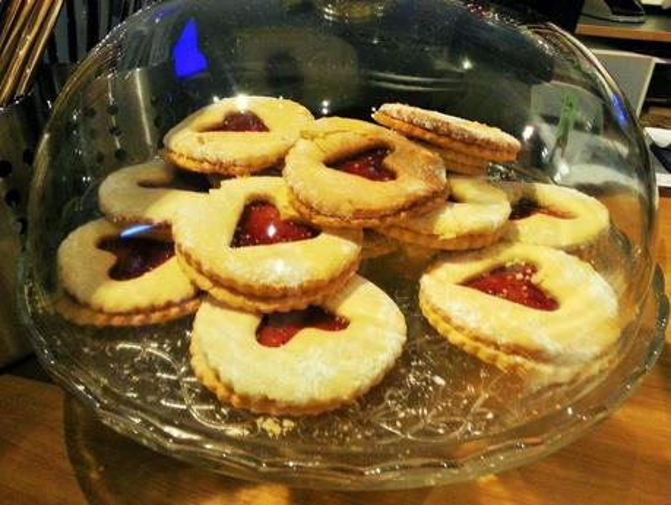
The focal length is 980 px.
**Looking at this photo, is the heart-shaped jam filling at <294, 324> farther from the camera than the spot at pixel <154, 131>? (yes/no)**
No

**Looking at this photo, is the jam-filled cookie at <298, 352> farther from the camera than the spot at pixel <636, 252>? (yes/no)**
No

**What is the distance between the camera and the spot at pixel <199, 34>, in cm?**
45.0 centimeters

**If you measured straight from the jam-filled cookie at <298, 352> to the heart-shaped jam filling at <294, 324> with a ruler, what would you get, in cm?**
2.2 centimeters

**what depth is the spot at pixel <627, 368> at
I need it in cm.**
37.1 centimeters

